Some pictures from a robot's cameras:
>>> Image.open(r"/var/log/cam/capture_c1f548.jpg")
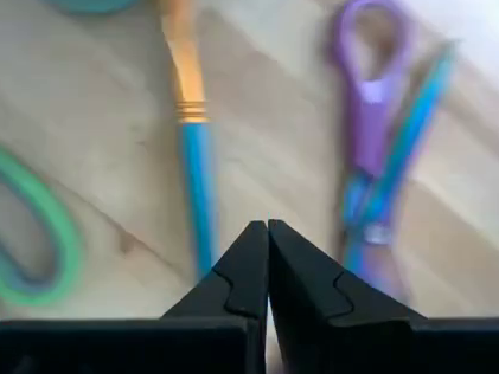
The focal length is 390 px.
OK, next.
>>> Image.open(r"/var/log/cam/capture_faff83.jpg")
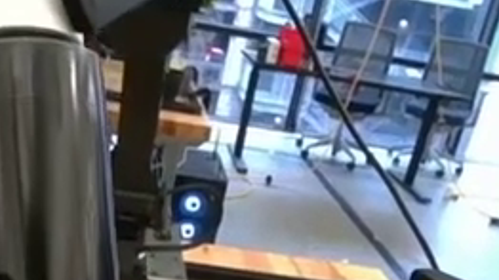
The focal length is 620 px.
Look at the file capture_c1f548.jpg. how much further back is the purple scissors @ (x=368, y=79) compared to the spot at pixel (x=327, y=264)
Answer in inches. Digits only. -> 3.4
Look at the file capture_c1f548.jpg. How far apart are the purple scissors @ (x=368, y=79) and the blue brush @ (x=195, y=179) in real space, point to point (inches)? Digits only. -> 3.3
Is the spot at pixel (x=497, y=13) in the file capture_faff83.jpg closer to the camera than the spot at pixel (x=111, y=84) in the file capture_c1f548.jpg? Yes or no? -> No.
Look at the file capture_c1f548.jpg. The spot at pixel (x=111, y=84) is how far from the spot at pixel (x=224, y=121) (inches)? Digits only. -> 1.8
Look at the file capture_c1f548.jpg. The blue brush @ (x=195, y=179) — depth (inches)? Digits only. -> 5.8
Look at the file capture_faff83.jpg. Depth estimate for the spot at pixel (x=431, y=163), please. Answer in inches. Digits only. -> 198.6
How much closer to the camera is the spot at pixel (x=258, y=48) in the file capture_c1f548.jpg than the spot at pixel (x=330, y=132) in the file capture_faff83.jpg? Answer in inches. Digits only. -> 187.3
